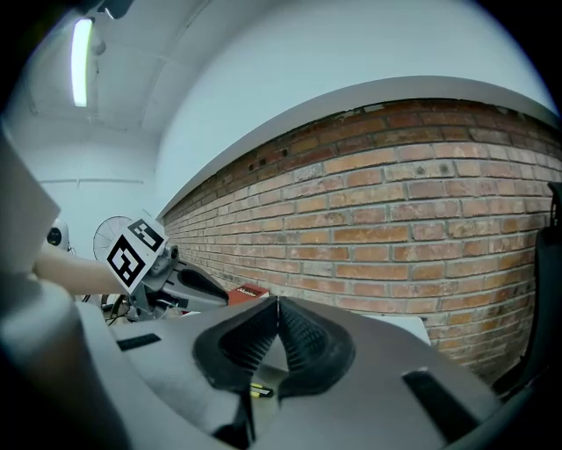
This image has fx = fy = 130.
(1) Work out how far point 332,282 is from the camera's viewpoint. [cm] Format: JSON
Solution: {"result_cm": 42.0}
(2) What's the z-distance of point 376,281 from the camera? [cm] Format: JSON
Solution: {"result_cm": 34.0}
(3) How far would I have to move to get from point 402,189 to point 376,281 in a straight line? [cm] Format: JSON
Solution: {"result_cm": 28.4}
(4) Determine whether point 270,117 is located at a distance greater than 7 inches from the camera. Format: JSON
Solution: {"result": true}
